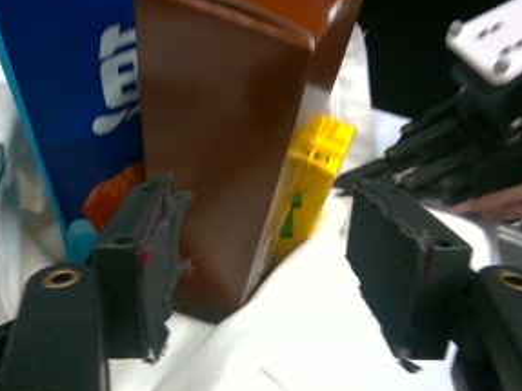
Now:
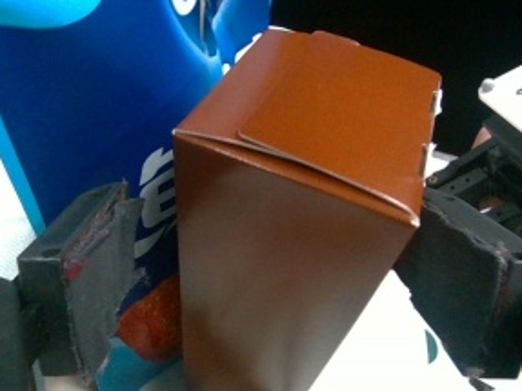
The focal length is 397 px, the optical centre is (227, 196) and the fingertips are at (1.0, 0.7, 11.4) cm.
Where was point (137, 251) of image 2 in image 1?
[99, 130]
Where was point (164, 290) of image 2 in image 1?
[130, 178]
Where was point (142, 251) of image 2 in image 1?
[105, 130]
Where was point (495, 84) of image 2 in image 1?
[463, 27]
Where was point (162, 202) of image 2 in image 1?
[123, 85]
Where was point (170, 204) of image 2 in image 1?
[131, 87]
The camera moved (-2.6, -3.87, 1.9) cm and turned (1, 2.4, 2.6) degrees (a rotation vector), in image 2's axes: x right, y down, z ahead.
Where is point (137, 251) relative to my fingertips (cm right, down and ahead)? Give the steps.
In image 1: (99, 130)
Lens distortion: small
Without the rotation = (99, 130) rotated by (-1, -2.4, -2.6) degrees = (78, 142)
Disparity in y = 142 - 251 = -109 px
Pixels from centre = 142 - 196 = -54 px
Depth = (focal length · move down - pixels from centre · move ahead) / disparity = (397 · (-3.87) - (-54) · 1.9) / (-109) = (-1536.39 - (-102.6)) / (-109) = -1433.79 / (-109) = 13.2 cm
Right of the camera = (x - centre x) · depth / focal length = (137 - 227) · 13.2 / 397 = -3.0 cm
Down from the camera = (y - centre y) · depth / focal length = (251 - 196) · 13.2 / 397 = 1.8 cm
Offset = (right, down, depth) - fingertips = (-3.0, 1.8, 13.2) - (1.0, 0.7, 11.4) = (-4.0, 1.1, 1.8) cm
Between the fingers? maybe
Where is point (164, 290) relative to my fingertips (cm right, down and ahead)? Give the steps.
In image 1: (130, 178)
Lens distortion: small
Without the rotation = (130, 178) rotated by (-1, -2.4, -2.6) degrees = (112, 190)
Disparity in y = 190 - 290 = -100 px
Pixels from centre = 190 - 196 = -6 px
Depth = (focal length · move down - pixels from centre · move ahead) / disparity = (397 · (-3.87) - (-6) · 1.9) / (-100) = (-1536.39 - (-11.4)) / (-100) = -1524.99 / (-100) = 15.2 cm
Right of the camera = (x - centre x) · depth / focal length = (164 - 227) · 15.2 / 397 = -2.4 cm
Down from the camera = (y - centre y) · depth / focal length = (290 - 196) · 15.2 / 397 = 3.6 cm
Offset = (right, down, depth) - fingertips = (-2.4, 3.6, 15.2) - (1.0, 0.7, 11.4) = (-3.4, 2.9, 3.8) cm
Between the fingers? no
